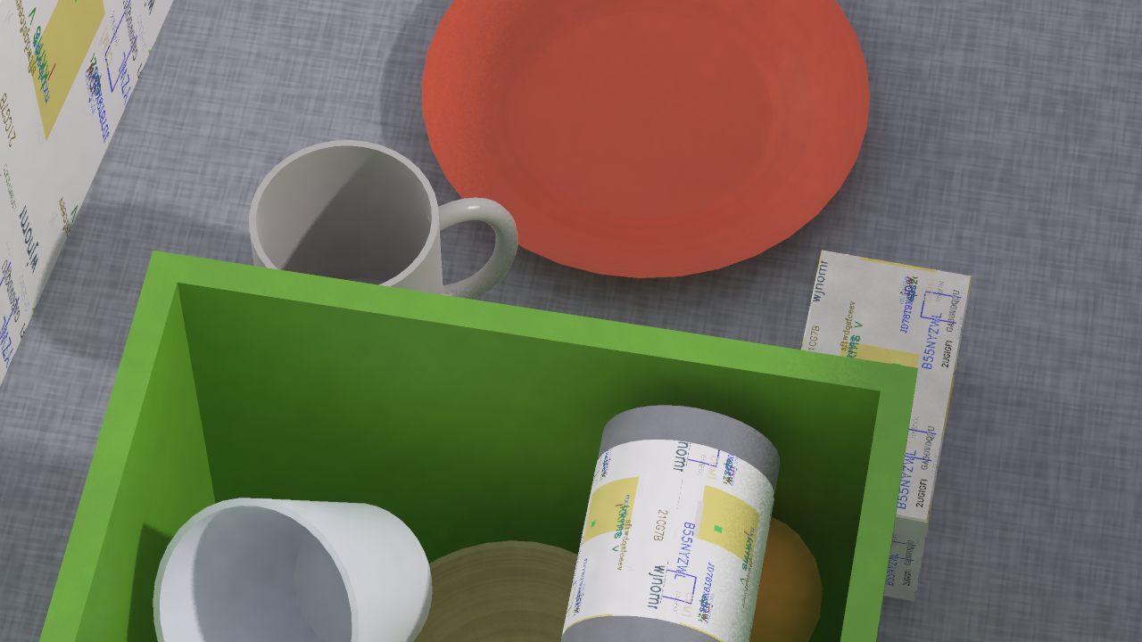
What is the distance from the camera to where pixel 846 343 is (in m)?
1.569

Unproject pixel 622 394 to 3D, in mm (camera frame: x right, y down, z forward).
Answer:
(20, 29, 1421)

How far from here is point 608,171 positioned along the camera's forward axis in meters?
1.700

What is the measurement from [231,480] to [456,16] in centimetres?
29.6

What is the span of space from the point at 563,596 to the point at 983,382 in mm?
257

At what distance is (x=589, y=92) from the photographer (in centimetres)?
172.4

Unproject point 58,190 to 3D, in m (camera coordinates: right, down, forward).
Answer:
(-0.233, -0.059, 1.654)

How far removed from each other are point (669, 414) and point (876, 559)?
0.101m

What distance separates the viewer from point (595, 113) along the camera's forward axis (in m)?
1.717

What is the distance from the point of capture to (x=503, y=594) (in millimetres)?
1498

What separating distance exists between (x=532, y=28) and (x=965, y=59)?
8.16 inches

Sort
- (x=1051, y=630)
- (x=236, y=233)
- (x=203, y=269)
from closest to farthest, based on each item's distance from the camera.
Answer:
(x=203, y=269) < (x=1051, y=630) < (x=236, y=233)

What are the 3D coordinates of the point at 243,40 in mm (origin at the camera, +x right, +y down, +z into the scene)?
(-157, -134, 1745)

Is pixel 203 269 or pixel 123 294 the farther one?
pixel 123 294

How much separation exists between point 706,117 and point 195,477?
13.48 inches

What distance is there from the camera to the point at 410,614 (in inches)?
56.08

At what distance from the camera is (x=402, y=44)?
5.722 feet

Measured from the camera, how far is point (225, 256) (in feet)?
5.511

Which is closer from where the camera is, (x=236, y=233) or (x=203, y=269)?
(x=203, y=269)

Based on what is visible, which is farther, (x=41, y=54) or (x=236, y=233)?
(x=236, y=233)

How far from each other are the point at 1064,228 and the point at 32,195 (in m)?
0.473

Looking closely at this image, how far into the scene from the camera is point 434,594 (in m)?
1.491

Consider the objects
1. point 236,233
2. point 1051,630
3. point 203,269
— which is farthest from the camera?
point 236,233
